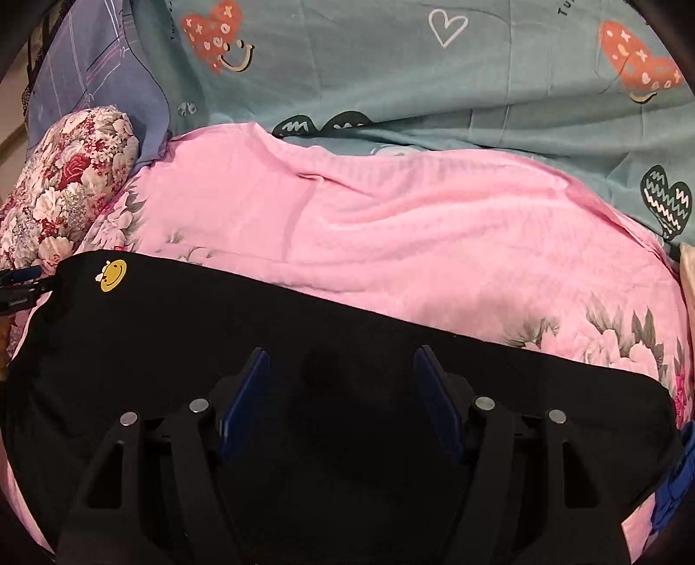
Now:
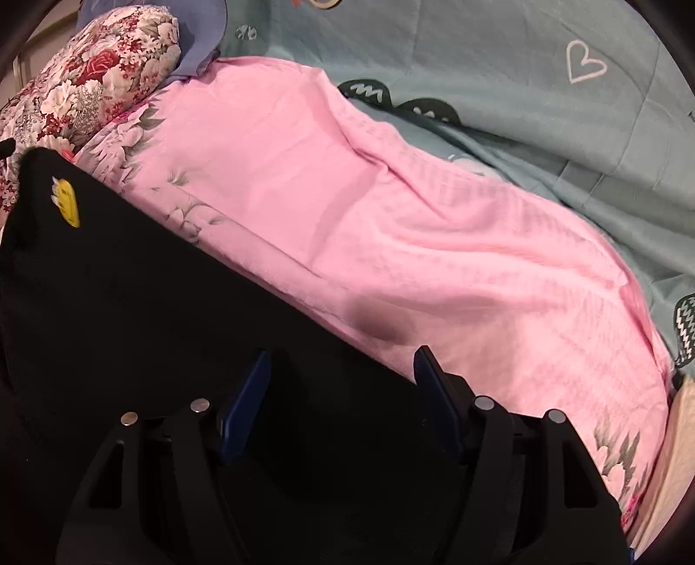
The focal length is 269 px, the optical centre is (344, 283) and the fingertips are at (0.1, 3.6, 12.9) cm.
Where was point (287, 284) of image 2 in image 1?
[269, 276]
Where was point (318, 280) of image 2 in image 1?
[290, 266]
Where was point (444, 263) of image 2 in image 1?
[384, 227]
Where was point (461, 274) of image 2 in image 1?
[401, 230]
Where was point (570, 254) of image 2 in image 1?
[493, 181]
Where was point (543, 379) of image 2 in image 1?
[503, 283]
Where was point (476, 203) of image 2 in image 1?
[397, 176]
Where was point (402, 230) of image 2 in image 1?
[344, 216]
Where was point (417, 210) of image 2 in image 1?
[353, 199]
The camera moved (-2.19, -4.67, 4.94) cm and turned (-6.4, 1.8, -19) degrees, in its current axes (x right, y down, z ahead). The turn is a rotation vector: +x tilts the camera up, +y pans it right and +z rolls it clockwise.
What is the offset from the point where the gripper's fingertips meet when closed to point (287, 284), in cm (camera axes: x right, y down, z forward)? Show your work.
Match in image 1: (269, 276)
Lens distortion: small
Corrected for the turn = (269, 276) rotated by (6.4, -1.8, 19) degrees = (270, 220)
Disparity in y = 220 - 284 = -64 px
Pixels from centre = 220 - 283 = -63 px
Depth = (focal length * move down - pixels from centre * move ahead) / disparity = (269 * (-4.67) - (-63) * 4.94) / (-64) = (-1256.23 - (-311.22)) / (-64) = -945.01 / (-64) = 14.8 cm
Right of the camera = (x - centre x) * depth / focal length = (287 - 344) * 14.8 / 269 = -3.1 cm
Down from the camera = (y - centre y) * depth / focal length = (284 - 283) * 14.8 / 269 = 0.1 cm
From the fingertips = (right, down, depth) - fingertips = (-3.1, 0.1, 14.8) - (0.1, 3.6, 12.9) = (-3.2, -3.5, 1.9) cm
Is that point where the fingertips would close? no
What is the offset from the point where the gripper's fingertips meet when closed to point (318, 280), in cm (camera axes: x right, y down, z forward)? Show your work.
Match in image 1: (290, 266)
Lens distortion: small
Corrected for the turn = (290, 266) rotated by (6.4, -1.8, 19) degrees = (294, 217)
Disparity in y = 217 - 280 = -63 px
Pixels from centre = 217 - 283 = -66 px
Depth = (focal length * move down - pixels from centre * move ahead) / disparity = (269 * (-4.67) - (-66) * 4.94) / (-63) = (-1256.23 - (-326.04)) / (-63) = -930.19 / (-63) = 14.8 cm
Right of the camera = (x - centre x) * depth / focal length = (318 - 344) * 14.8 / 269 = -1.4 cm
Down from the camera = (y - centre y) * depth / focal length = (280 - 283) * 14.8 / 269 = -0.2 cm
From the fingertips = (right, down, depth) - fingertips = (-1.4, -0.2, 14.8) - (0.1, 3.6, 12.9) = (-1.5, -3.8, 1.9) cm
Is that point where the fingertips would close? no
